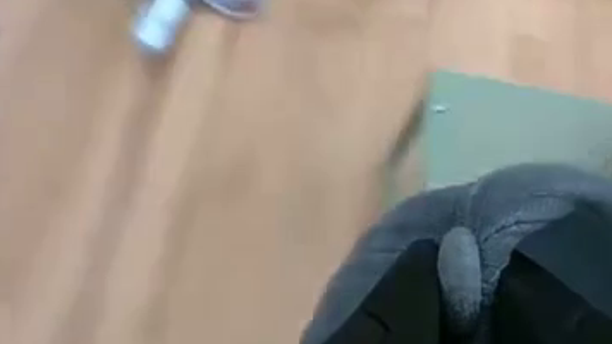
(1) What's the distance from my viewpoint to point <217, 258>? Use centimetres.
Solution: 47.6 cm
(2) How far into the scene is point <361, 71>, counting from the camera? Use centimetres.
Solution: 55.5 cm
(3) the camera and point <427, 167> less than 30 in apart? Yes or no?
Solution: yes
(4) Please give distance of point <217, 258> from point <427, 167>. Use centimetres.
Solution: 20.9 cm
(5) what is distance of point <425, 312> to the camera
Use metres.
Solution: 0.071 m
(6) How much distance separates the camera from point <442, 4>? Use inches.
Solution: 23.4 in
